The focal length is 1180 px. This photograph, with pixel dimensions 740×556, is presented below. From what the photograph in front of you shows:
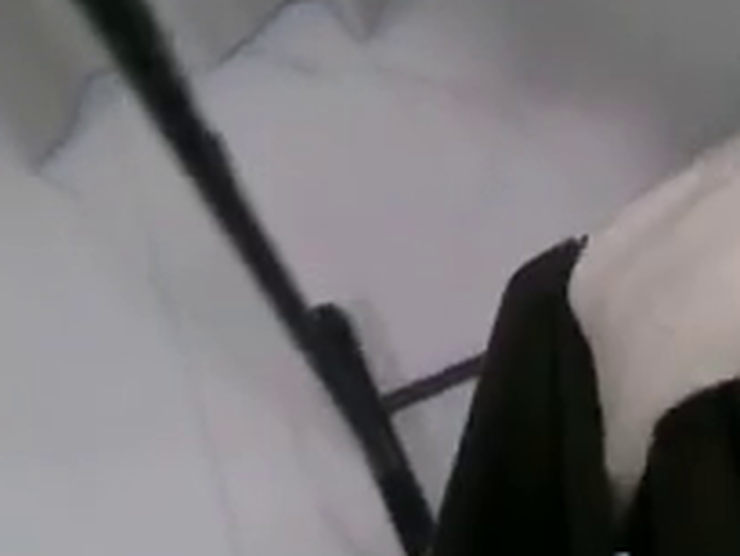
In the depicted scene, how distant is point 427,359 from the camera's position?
120.6 centimetres

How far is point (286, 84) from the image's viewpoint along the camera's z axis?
4.699 feet

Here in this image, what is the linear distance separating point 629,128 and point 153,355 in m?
0.58

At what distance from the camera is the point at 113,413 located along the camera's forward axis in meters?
1.25

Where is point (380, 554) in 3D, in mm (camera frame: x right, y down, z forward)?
(14, 260, 1102)

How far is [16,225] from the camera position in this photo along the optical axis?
1.40m

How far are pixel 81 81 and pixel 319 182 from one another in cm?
33.4

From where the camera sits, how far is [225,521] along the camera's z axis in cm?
116.1

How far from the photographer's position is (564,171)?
4.217 ft

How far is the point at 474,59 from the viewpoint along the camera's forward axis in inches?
54.77

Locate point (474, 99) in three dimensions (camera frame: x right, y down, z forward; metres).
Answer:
(0.126, -0.206, 1.364)

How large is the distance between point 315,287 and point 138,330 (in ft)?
0.64

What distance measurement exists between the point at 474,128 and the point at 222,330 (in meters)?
0.36

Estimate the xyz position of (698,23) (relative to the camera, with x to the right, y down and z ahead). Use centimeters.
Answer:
(38.7, -29.8, 134.9)

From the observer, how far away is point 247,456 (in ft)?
3.91

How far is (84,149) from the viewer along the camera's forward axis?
1.44 meters
